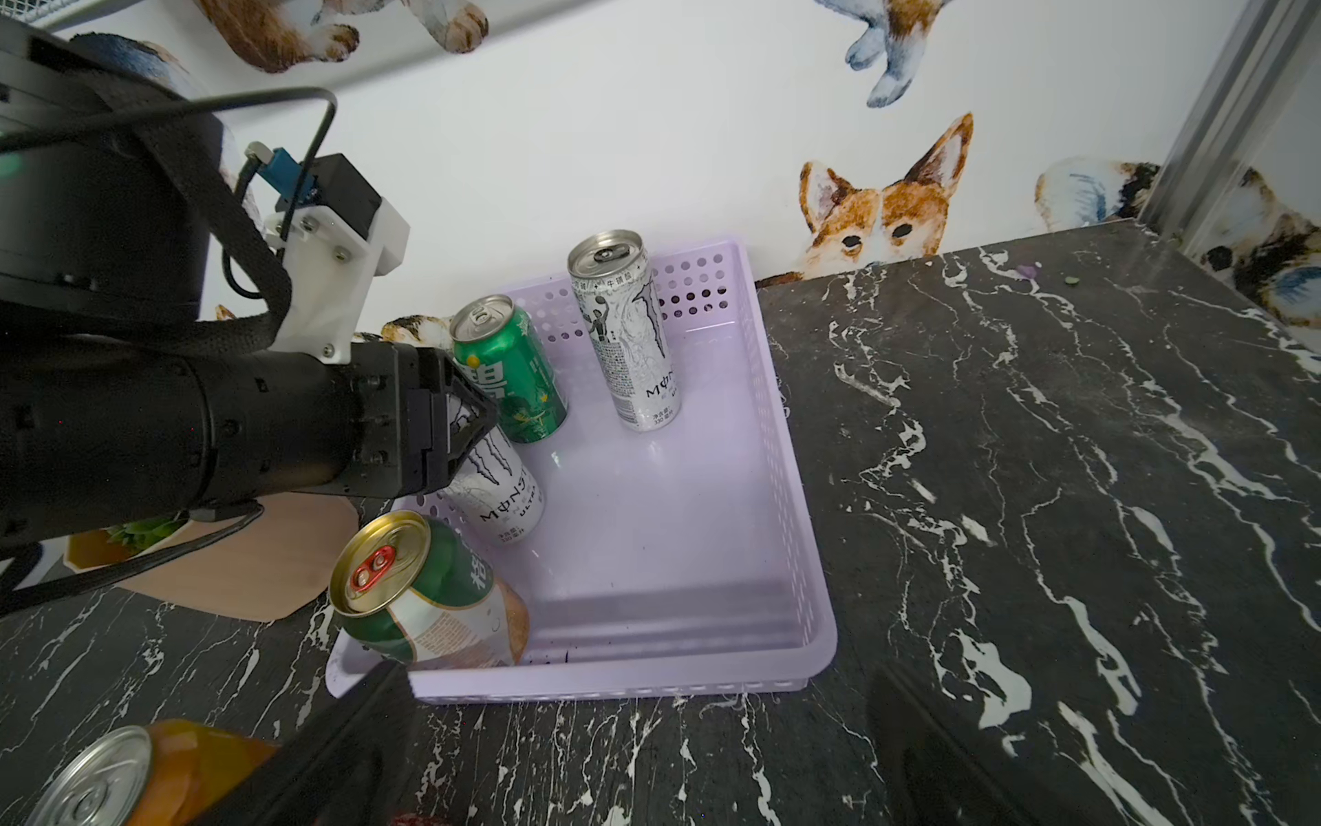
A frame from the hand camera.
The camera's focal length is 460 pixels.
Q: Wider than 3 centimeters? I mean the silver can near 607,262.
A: Yes.
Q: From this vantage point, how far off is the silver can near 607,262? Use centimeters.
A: 31.1
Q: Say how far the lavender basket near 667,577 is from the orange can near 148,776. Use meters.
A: 0.261
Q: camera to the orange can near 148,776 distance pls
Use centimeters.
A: 19.8
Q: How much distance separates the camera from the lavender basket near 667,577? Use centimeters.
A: 31.4
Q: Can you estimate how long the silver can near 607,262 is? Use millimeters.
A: 149
